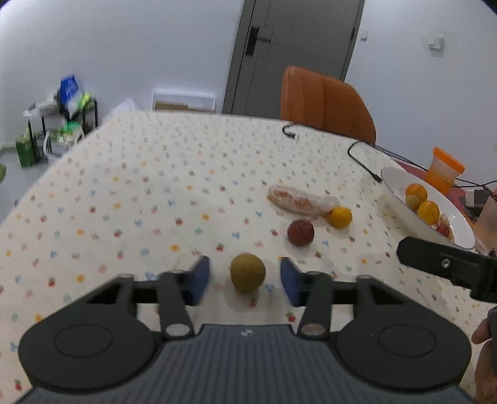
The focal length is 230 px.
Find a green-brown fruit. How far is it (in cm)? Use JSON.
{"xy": [248, 272], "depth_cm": 15.2}
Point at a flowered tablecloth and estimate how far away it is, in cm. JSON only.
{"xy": [130, 199], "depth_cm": 21.5}
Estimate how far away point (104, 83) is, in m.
1.305
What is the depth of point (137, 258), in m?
0.163
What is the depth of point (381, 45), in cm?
105.8
